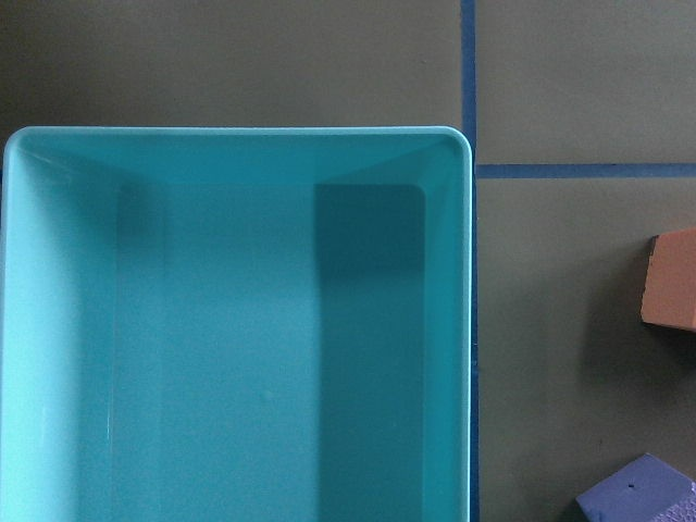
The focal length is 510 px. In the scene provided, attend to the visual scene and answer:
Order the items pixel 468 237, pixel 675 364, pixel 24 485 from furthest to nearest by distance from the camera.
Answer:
pixel 675 364
pixel 24 485
pixel 468 237

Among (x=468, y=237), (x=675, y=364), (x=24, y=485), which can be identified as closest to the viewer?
(x=468, y=237)

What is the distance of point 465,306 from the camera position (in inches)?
10.13

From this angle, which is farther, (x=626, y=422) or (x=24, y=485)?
(x=626, y=422)

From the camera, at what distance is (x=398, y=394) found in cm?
35.4

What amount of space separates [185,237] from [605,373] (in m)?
0.309

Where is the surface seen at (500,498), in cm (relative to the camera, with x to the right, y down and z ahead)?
(10.6, 16.3, 35.1)

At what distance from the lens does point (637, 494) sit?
318mm

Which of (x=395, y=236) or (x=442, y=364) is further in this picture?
(x=395, y=236)

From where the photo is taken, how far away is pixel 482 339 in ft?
1.162

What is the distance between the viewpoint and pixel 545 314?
1.159ft

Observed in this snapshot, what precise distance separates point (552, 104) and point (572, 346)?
0.558 feet

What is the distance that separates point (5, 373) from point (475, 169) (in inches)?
12.37

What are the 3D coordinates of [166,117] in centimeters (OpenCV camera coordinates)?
(-13.1, -10.5, 36.5)

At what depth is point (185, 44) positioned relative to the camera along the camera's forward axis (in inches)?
14.41

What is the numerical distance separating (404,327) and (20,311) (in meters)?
0.234

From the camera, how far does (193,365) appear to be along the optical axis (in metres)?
0.358

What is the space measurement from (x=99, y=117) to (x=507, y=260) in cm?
31.0

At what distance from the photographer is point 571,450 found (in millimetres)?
350

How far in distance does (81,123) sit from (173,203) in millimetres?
91

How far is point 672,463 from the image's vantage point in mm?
348

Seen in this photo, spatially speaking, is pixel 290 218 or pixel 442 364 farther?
pixel 290 218

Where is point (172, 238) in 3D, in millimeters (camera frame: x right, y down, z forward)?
(-125, -18, 360)
